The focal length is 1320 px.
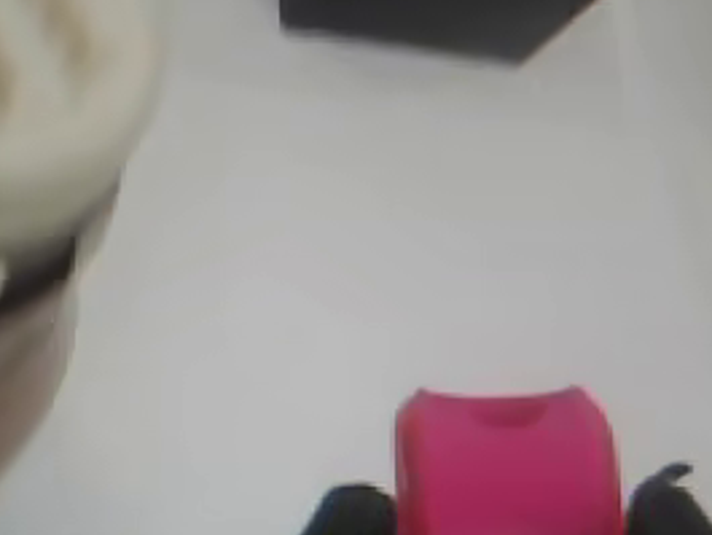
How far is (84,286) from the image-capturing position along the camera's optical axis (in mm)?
294

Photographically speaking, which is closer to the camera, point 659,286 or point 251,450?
point 251,450

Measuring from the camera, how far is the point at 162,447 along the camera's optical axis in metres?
0.291

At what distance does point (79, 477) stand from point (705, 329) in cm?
17.6

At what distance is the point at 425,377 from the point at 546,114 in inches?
3.46

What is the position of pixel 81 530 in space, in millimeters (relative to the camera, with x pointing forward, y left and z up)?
(279, 55, -54)

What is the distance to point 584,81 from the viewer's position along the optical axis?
14.60 inches

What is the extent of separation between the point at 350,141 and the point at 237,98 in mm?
30

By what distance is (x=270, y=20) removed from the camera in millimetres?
333

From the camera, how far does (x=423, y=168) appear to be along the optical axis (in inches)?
13.36

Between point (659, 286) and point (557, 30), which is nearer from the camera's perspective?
point (557, 30)

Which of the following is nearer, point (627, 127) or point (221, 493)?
point (221, 493)

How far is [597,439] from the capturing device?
11.5cm

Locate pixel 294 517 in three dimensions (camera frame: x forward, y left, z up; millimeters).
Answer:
(298, 13, -56)

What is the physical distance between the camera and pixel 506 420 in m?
0.117

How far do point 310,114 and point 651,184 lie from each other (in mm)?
104

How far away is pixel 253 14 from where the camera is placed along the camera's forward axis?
1.087 ft

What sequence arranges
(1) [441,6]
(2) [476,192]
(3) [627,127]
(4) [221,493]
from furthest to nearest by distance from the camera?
(3) [627,127] → (2) [476,192] → (1) [441,6] → (4) [221,493]

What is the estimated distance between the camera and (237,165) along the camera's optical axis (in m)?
0.317

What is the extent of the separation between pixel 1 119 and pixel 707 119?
0.301m

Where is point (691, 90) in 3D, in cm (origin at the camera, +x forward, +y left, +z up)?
(38.8, -10.1, 5.3)

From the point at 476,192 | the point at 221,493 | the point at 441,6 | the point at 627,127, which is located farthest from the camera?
the point at 627,127
